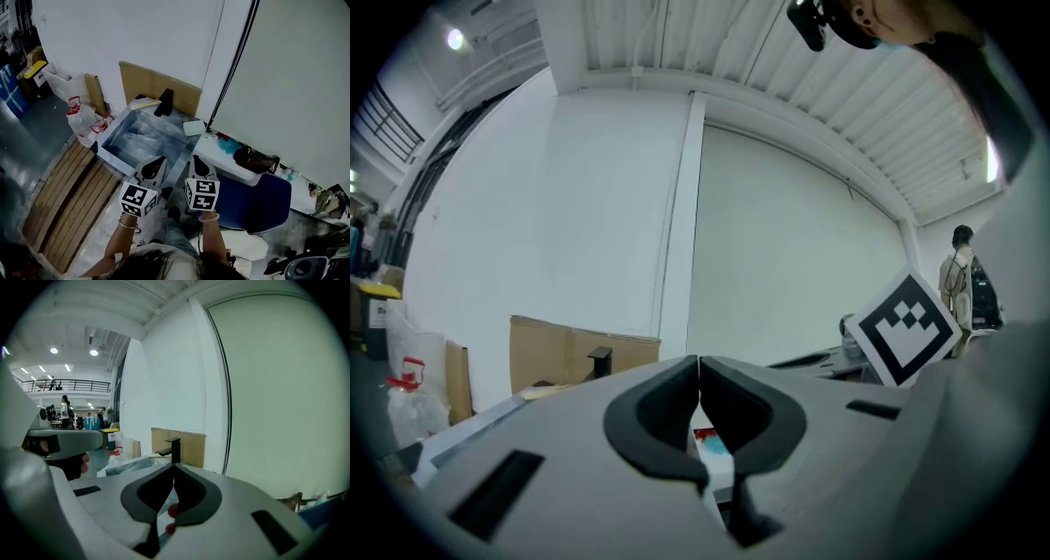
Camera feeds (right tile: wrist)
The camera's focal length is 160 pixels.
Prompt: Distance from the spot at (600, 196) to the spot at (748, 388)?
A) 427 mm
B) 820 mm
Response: B

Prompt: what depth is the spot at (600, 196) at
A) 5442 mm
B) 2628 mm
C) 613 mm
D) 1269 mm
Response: C

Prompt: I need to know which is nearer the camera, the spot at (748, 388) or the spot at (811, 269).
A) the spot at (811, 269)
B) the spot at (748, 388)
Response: B

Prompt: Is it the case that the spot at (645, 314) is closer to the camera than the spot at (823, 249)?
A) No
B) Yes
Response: B

